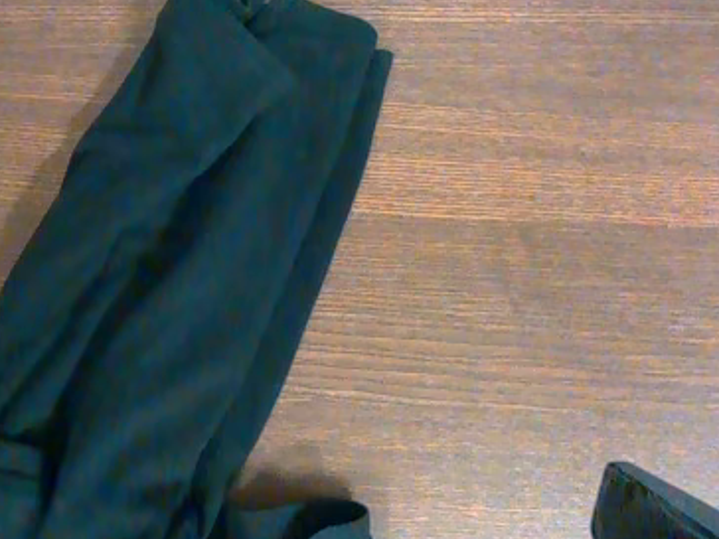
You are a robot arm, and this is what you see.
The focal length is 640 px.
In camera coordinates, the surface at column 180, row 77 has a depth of 331 mm.
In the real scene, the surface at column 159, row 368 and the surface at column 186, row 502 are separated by 70 mm, point to point.
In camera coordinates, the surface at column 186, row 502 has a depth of 318 mm.
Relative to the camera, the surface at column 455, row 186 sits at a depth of 375 mm.
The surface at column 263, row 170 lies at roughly 339 mm from the camera.
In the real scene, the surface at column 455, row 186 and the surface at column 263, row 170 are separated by 111 mm, point to point.
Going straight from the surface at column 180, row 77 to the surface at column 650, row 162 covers 271 mm.
